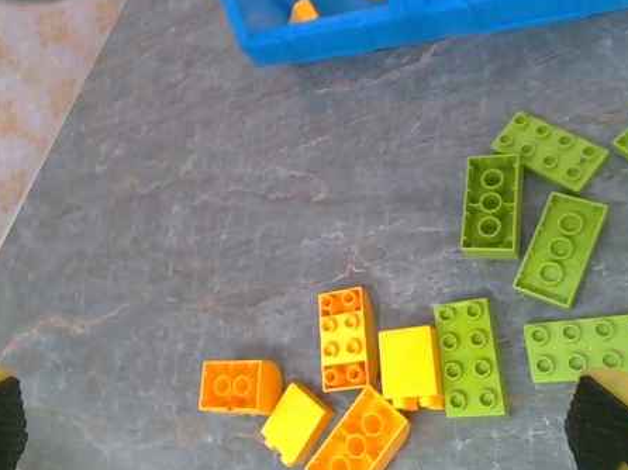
### If an object sitting exactly at the photo's centre swapped places with the green lego @ [466, 353], which way would the green lego @ [466, 353] move, right or left?
Left

### Does dragging the green lego @ [466, 353] leftward take it away from the middle of the image?
No

